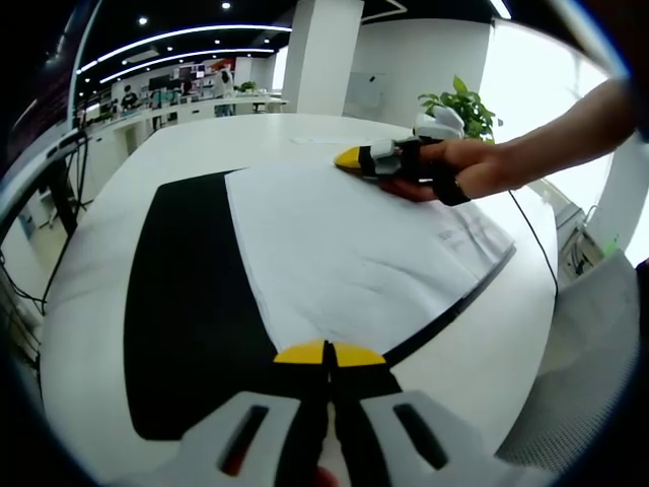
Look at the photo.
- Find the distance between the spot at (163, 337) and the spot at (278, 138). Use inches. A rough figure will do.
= 19
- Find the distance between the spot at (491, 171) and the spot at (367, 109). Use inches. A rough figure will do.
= 135
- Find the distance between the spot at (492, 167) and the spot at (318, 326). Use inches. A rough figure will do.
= 9
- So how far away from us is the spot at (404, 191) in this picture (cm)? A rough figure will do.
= 27
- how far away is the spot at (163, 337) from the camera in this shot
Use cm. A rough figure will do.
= 10
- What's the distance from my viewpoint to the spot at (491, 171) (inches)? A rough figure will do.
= 7
